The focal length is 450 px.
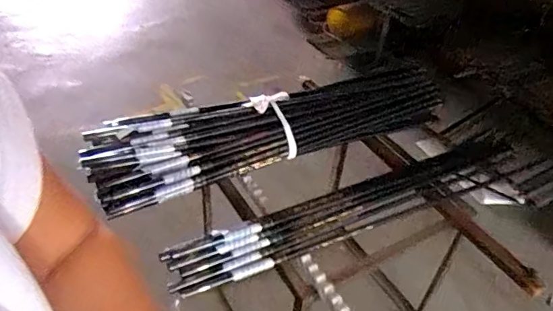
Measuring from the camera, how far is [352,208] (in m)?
1.051

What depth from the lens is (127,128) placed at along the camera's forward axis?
1.034 metres

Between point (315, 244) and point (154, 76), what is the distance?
5.885ft

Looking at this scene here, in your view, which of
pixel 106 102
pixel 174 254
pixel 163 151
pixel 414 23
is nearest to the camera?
pixel 174 254

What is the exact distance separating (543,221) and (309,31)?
5.045ft

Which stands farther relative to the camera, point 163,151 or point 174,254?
point 163,151

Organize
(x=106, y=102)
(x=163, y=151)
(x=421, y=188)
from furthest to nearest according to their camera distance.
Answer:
(x=106, y=102)
(x=421, y=188)
(x=163, y=151)

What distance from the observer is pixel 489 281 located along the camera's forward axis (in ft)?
5.151

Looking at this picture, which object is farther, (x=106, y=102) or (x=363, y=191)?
(x=106, y=102)

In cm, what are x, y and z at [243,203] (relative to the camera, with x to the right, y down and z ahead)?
(-8.0, 11.8, 111.1)

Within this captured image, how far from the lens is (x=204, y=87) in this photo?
2.465 m

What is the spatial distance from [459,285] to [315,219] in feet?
2.806

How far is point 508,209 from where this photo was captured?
178.3 cm

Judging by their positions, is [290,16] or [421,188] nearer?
[421,188]

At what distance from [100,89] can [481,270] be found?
1.995 metres

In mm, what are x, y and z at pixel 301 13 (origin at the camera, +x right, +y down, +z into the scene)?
(147, -851, 2702)

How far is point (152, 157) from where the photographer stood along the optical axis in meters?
0.988

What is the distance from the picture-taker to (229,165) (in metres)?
1.043

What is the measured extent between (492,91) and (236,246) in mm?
1374

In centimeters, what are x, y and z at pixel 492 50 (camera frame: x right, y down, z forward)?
(83.3, -40.7, 174.7)

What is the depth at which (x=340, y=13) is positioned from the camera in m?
2.464

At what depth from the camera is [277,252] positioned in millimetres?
950

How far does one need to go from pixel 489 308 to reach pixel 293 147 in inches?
36.96
